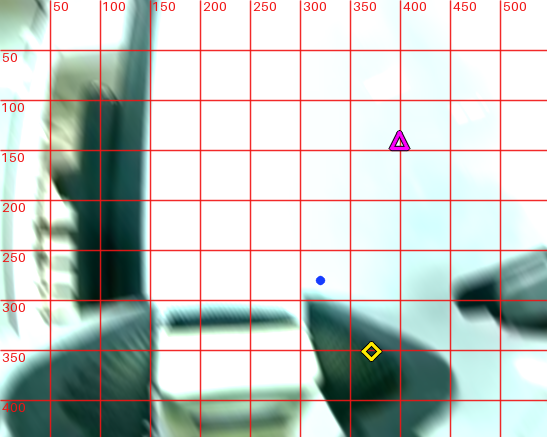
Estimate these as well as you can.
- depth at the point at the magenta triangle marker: 20.1cm
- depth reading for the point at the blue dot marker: 17.8cm
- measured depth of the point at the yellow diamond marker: 6.9cm
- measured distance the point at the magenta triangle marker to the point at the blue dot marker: 12.7cm
